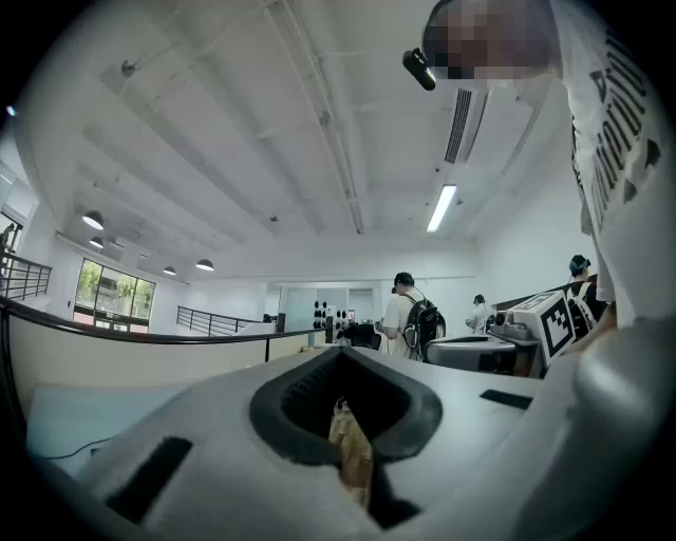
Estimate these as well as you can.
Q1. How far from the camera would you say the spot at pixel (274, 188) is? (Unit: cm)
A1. 307 centimeters.

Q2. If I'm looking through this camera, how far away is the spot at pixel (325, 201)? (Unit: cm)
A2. 327 centimeters.

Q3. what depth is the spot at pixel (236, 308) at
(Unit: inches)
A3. 179 inches.

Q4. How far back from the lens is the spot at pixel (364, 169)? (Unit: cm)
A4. 234 centimeters.

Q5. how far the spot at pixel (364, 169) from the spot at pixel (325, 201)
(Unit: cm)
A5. 117 centimeters.

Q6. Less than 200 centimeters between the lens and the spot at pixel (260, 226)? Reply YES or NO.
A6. NO.

